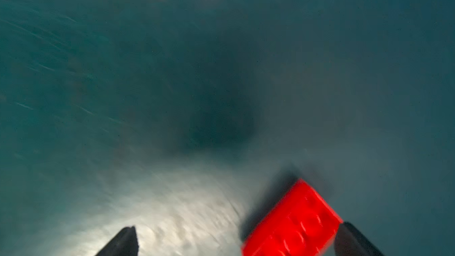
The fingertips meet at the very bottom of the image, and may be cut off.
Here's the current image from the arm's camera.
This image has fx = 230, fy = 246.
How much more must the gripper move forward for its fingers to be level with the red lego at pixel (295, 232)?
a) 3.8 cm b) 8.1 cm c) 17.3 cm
a) 3.8 cm

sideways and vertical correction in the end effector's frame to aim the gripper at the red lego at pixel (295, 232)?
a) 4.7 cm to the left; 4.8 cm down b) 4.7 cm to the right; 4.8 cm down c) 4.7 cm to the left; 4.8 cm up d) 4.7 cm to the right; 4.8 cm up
b) 4.7 cm to the right; 4.8 cm down

